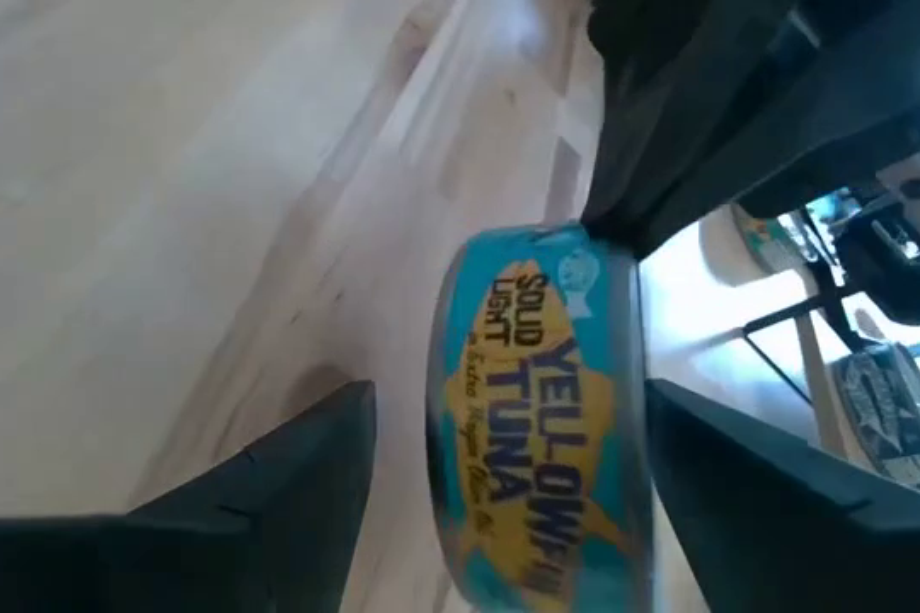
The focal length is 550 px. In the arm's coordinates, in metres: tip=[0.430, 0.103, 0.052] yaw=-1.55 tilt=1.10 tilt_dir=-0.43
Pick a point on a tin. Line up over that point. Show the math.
Tin: at (547, 445)
Spot straight below the gripper: (517, 399)
Error right in the image ≈ -0.008 m (as if seen from straight overhead; perspective puts the point's pixel right of the landing spot)
Error up in the image ≈ -0.016 m
Image right, in the arm's axes = (cos(yaw), sin(yaw)) = (cos(-1.55), sin(-1.55)) = (0.021, -1.000)
Image up, in the arm's axes = (-sin(yaw), cos(yaw)) = (1.000, 0.021)
Move = error right * image right + error up * image up = -0.008 * (0.021, -1.000) + (-0.016) * (1.000, 0.021) = (-0.016, 0.008) m
New position = tip + move = (0.430, 0.103) + (-0.016, 0.008) = (0.414, 0.111) m
Distance to move = sqrt((-0.016)^2 + 0.008^2) = 0.018 m
Already lined up (within 0.02 m)? 0.018 < 0.02, so yes
